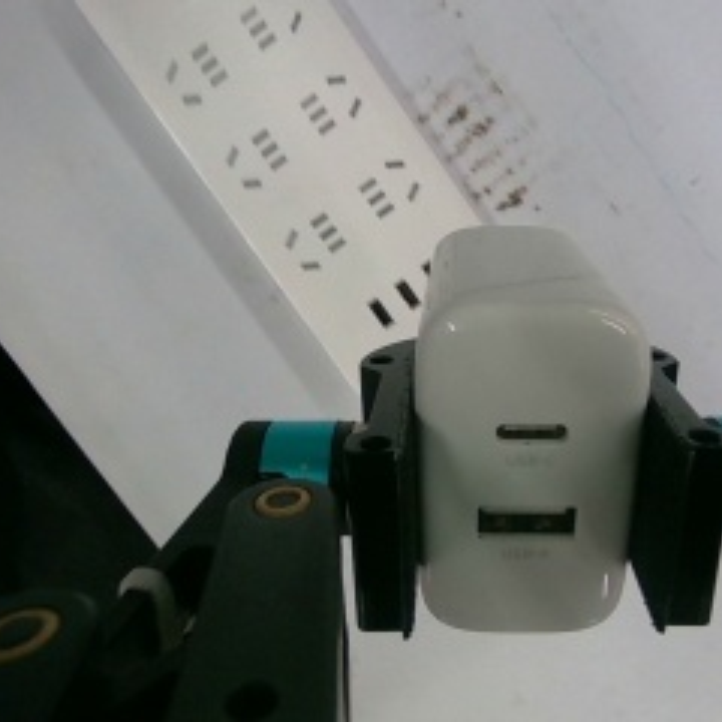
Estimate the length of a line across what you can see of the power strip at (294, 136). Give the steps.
Physical size: about 8.4 cm
Endpoints: (214, 193), (379, 76)
Size in the image = sqrt((379 - 214)^2 + (193 - 76)^2) = 202 px
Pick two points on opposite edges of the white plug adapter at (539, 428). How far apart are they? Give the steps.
Physical size: about 2.8 cm
Endpoints: (422, 428), (639, 428)
Size in the image = 639 - 422 = 217 px
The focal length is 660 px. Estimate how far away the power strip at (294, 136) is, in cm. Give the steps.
Depth = focal length * physical size / size in the image = 660 * 8.4 / 202 = 27.4 cm
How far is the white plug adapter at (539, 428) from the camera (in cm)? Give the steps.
Depth = focal length * physical size / size in the image = 660 * 2.8 / 217 = 8.5 cm
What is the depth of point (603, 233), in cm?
30.5
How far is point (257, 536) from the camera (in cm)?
6.4
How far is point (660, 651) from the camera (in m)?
0.327
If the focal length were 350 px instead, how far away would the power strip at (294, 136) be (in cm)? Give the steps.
Depth = focal length * physical size / size in the image = 350 * 8.4 / 202 = 14.6 cm
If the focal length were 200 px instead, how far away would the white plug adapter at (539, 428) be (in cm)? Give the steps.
Depth = focal length * physical size / size in the image = 200 * 2.8 / 217 = 2.6 cm
